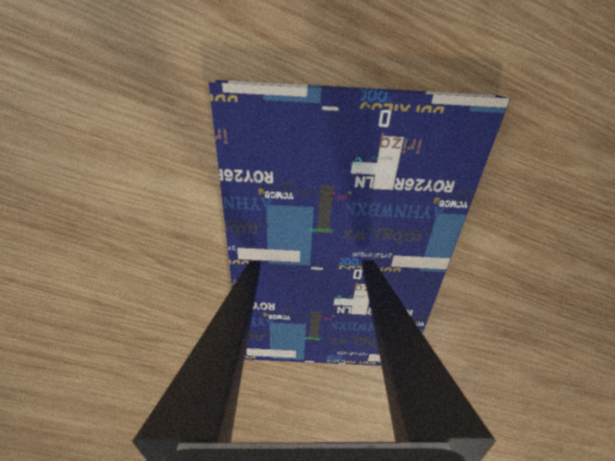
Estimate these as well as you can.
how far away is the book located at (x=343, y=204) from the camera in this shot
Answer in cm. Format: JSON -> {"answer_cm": 17.3}
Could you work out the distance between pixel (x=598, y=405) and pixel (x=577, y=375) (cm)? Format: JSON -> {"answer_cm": 6.6}
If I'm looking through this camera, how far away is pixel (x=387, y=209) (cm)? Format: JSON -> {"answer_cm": 17.5}
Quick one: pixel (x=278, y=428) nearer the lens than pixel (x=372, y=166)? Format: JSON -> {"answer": false}
